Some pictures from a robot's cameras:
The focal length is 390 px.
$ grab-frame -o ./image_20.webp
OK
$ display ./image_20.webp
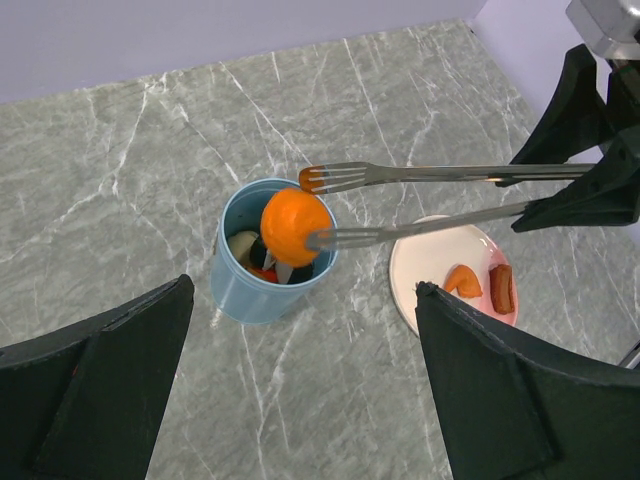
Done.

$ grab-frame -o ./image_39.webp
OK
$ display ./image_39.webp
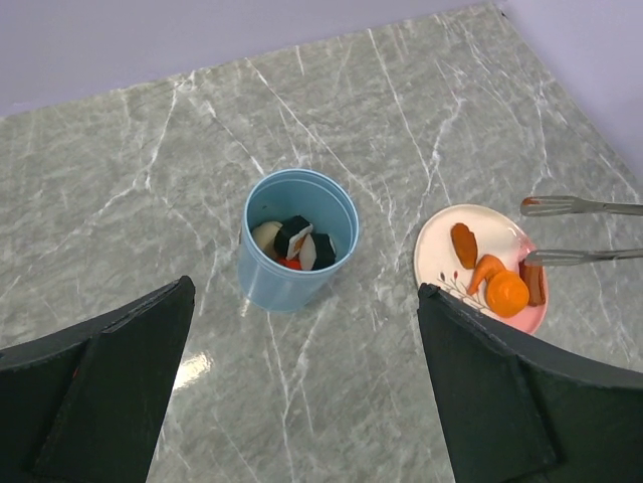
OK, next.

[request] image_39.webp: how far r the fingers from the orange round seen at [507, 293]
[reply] About 448 millimeters.
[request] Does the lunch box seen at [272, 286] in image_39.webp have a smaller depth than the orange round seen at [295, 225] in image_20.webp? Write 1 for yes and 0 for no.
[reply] 0
